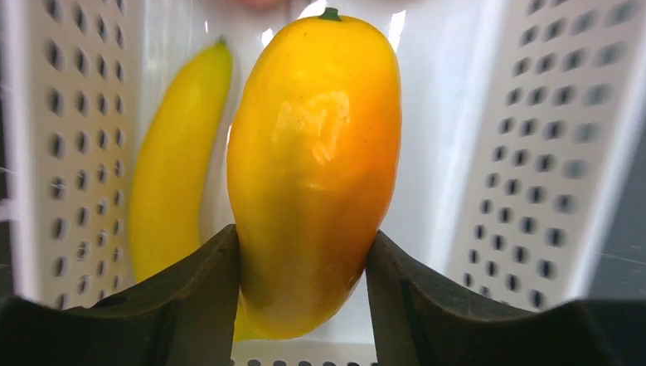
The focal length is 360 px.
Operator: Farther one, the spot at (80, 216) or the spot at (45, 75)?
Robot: The spot at (80, 216)
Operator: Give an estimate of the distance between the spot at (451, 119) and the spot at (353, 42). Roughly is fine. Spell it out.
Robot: One hundred twenty-five millimetres
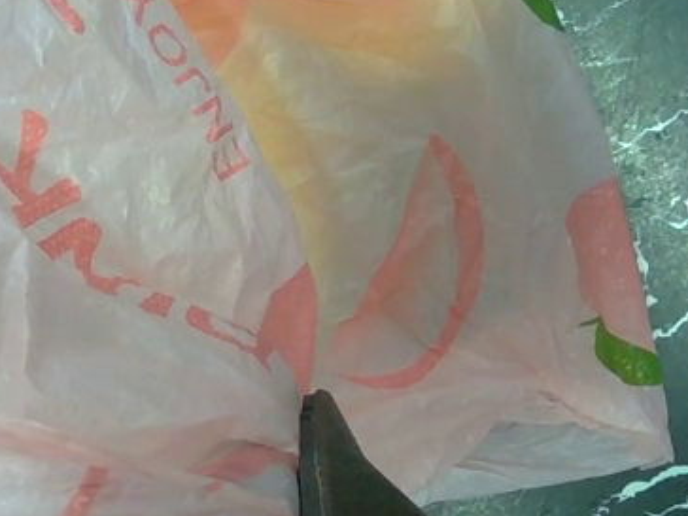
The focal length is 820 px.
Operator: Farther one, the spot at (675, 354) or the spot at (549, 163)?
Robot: The spot at (675, 354)
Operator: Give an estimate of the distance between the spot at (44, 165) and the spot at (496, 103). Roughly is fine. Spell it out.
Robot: One hundred eight millimetres
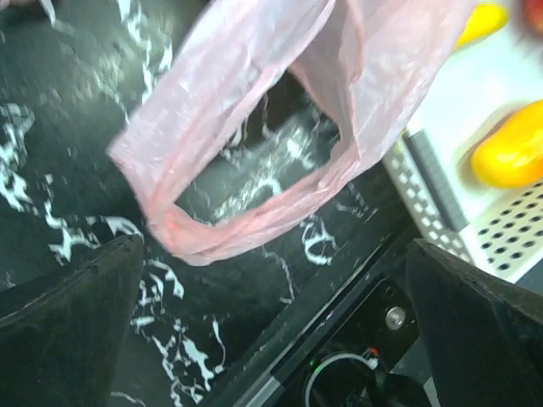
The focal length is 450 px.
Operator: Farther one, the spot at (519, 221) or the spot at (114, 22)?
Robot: The spot at (519, 221)
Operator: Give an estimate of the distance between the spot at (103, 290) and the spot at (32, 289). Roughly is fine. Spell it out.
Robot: Twenty-two millimetres
